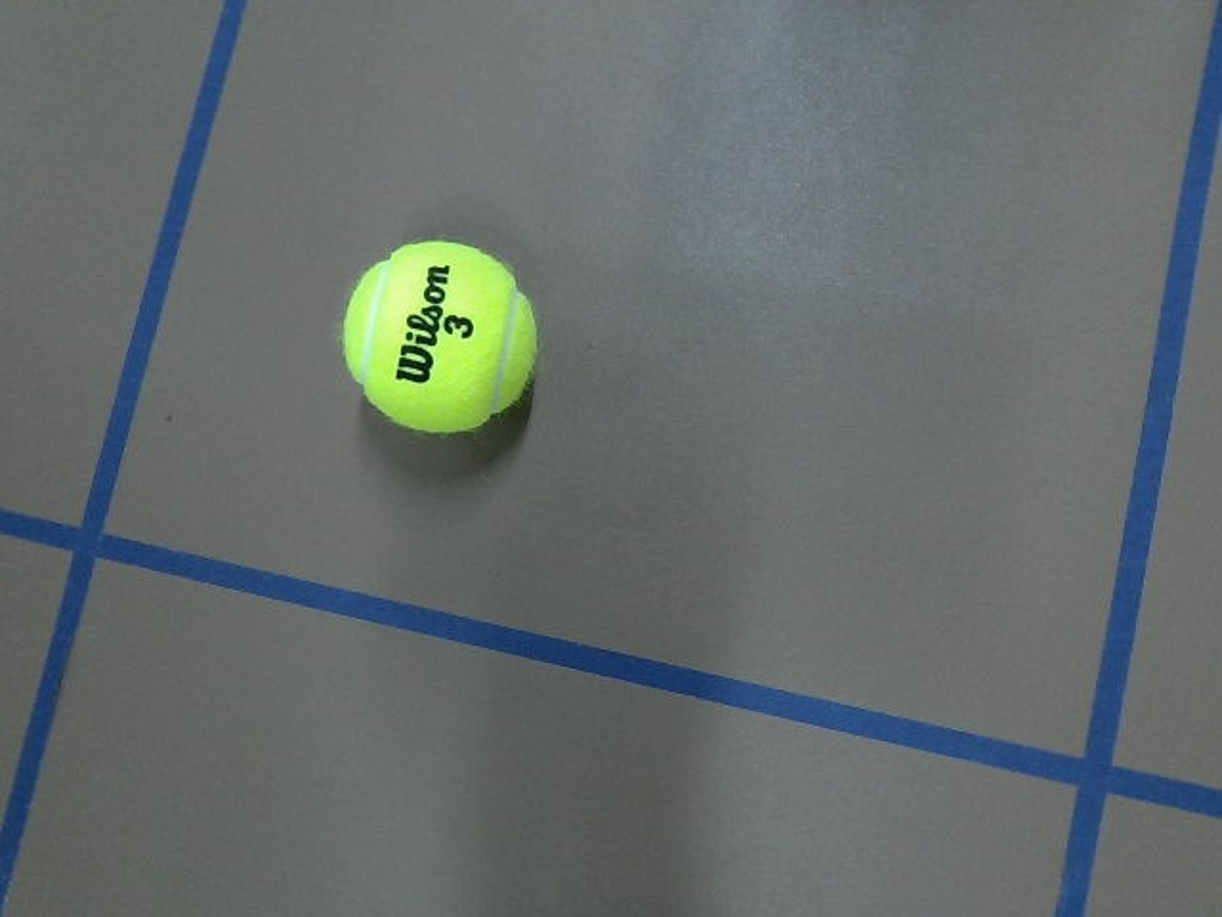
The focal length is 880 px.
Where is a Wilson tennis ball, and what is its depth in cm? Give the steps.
Location: (440, 323)
Endpoints: (387, 258), (492, 415)
Size in pixels = √((492 − 387)² + (415 − 258)²) = 189 px
Actual size ≈ 6.5 cm
Distance = focal length × actual size / size in pixels = 880 × 6.5 / 189 = 30.3 cm
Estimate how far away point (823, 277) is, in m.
0.35
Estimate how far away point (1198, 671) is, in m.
0.32
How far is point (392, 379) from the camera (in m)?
0.30
